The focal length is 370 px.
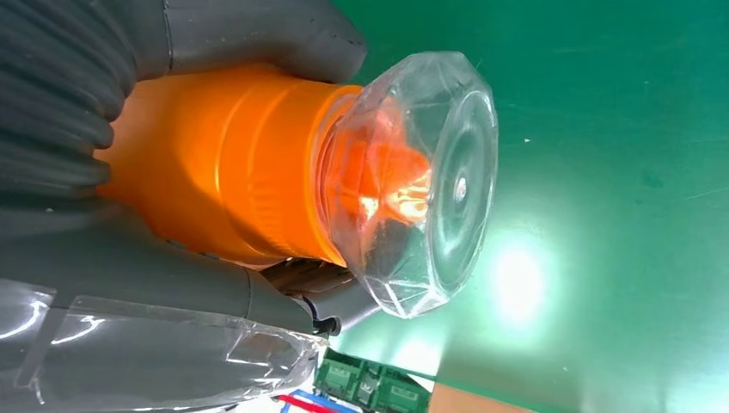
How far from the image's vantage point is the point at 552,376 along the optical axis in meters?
0.440

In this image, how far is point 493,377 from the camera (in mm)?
517

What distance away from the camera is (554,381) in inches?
17.75

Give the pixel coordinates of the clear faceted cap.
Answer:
(425, 190)

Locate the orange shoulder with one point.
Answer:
[241, 184]
